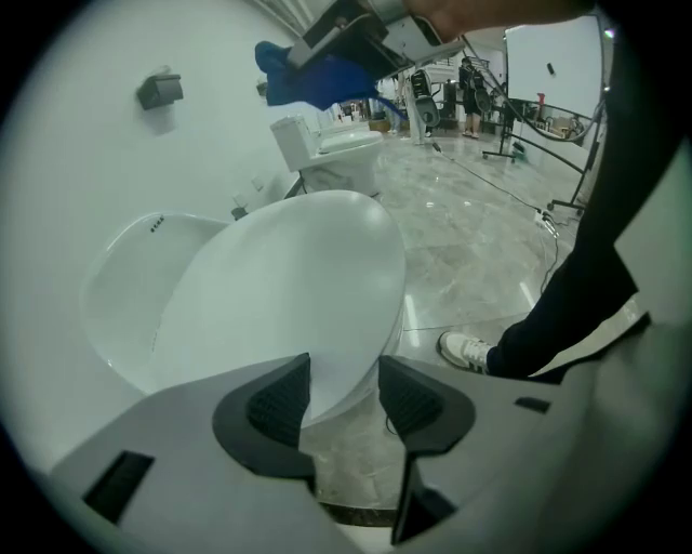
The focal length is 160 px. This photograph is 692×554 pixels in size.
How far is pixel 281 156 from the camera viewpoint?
1.282 m

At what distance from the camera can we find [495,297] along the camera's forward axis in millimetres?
516

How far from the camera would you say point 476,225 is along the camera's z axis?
755 millimetres

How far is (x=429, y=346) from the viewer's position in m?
0.502

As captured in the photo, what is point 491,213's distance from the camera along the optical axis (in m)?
0.776

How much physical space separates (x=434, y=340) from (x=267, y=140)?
5.779ft

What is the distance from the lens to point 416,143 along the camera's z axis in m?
1.989

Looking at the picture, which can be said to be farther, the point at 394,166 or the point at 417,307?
the point at 394,166

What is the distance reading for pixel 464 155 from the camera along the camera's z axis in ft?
4.700

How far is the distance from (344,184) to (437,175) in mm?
843

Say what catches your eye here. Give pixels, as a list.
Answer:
- cloth [315, 79]
- lid [282, 293]

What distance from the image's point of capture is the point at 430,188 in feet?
3.555

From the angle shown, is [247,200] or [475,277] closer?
[475,277]

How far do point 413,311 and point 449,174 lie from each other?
4.521 feet

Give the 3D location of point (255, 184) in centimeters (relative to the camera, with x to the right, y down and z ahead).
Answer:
(-62.8, -64.5, 96.1)

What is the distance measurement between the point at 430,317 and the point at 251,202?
3.915ft

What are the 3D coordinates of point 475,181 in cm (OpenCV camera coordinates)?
(109.0, -81.0, 104.3)

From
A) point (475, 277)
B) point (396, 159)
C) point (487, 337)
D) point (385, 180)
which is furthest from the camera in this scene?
point (396, 159)
